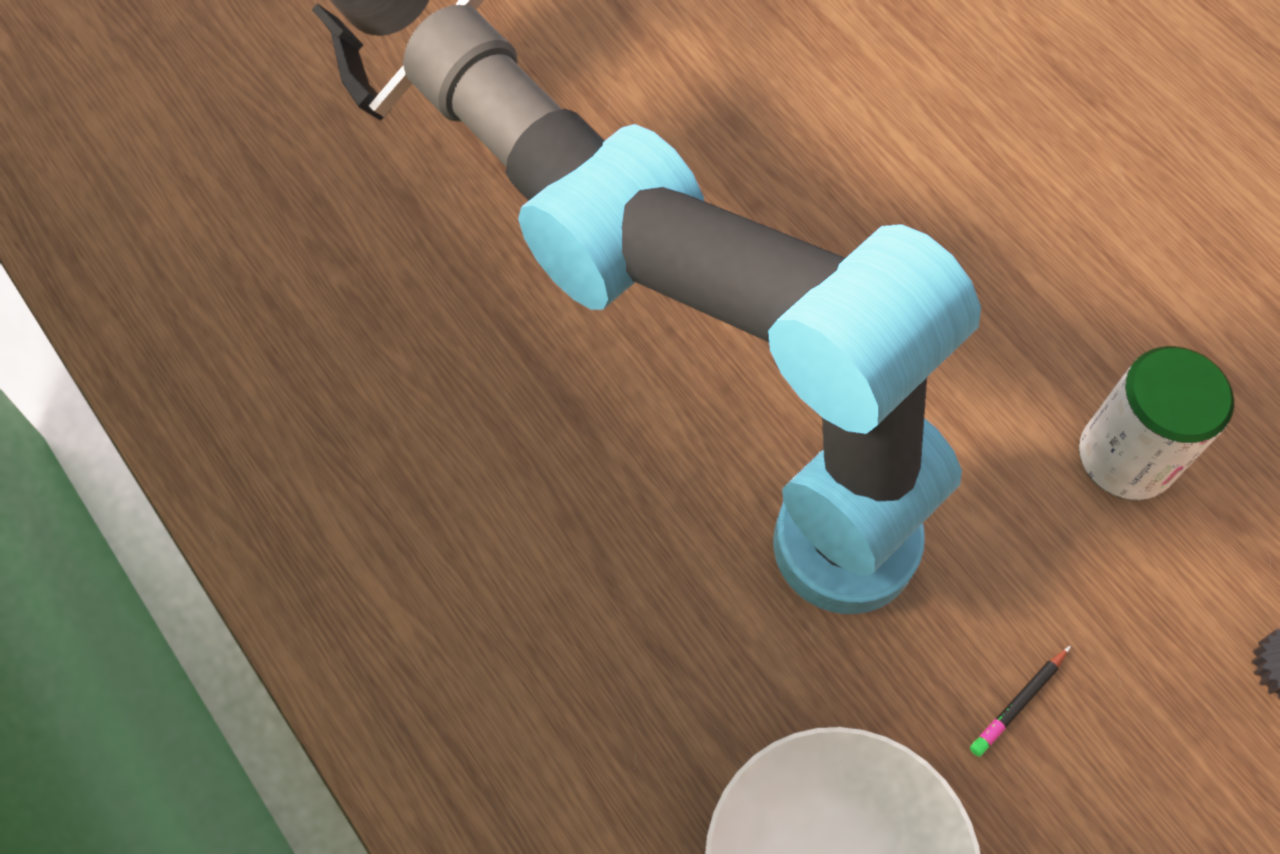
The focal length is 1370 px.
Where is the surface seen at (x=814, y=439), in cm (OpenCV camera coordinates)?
(13.1, 0.9, 103.4)

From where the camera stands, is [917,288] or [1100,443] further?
[1100,443]

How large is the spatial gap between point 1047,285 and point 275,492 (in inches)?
24.45

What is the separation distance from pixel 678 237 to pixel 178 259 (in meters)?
0.488

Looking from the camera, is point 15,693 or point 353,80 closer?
point 15,693

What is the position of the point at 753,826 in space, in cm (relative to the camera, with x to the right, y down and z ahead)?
(7.4, 26.1, 89.7)

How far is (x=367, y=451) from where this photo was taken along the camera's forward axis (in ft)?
3.350

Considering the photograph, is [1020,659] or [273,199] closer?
[1020,659]

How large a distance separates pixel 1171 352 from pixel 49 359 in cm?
142.5

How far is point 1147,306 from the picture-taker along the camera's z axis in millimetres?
1090

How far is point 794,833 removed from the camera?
90.6cm

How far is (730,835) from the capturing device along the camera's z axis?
882 millimetres

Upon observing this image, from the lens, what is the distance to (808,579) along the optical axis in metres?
0.950

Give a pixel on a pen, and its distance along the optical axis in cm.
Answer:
[1017, 704], 94.1 cm

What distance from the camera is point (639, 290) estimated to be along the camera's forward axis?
1086 mm

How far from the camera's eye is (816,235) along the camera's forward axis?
3.648 feet

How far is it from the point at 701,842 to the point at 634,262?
1.265 feet

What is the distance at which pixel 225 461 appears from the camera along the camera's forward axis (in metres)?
1.015
